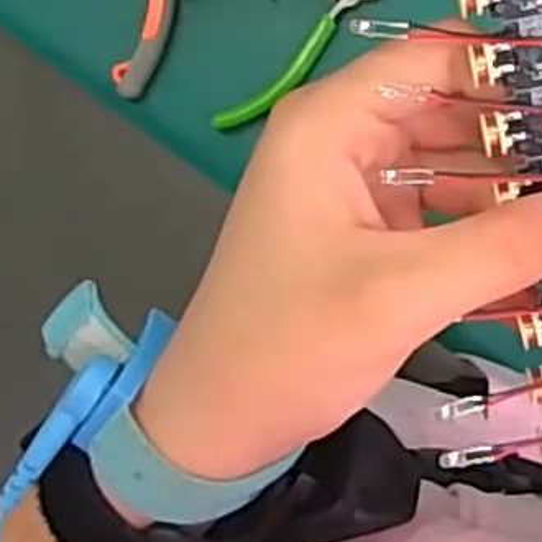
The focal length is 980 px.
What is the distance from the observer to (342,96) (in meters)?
0.214

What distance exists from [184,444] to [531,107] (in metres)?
0.109

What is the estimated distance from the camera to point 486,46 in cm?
20.5

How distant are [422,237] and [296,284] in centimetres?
2.8

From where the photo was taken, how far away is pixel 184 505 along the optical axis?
243 mm

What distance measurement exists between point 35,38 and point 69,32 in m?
0.019

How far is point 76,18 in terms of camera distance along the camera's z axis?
549 millimetres

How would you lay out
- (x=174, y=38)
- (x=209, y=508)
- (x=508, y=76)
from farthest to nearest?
(x=174, y=38) → (x=209, y=508) → (x=508, y=76)

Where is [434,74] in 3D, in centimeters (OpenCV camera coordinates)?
(3.6, -4.4, 21.4)

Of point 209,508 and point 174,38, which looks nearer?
point 209,508

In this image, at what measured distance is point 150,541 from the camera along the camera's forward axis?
248 millimetres

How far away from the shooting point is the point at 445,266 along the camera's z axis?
7.97 inches

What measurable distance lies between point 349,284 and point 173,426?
2.30 inches

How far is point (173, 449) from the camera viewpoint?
233 mm

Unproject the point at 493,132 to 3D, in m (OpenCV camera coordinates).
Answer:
(0.049, -0.030, 0.211)

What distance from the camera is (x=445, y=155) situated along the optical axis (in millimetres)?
242

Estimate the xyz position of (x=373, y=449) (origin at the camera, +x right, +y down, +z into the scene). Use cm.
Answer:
(2.9, 5.0, 28.5)

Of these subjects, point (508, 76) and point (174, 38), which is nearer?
point (508, 76)

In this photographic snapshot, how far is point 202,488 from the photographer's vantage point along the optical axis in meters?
0.240

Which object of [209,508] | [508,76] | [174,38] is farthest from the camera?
[174,38]

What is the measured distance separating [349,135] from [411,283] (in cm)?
3.6

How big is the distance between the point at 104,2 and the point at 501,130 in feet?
1.276
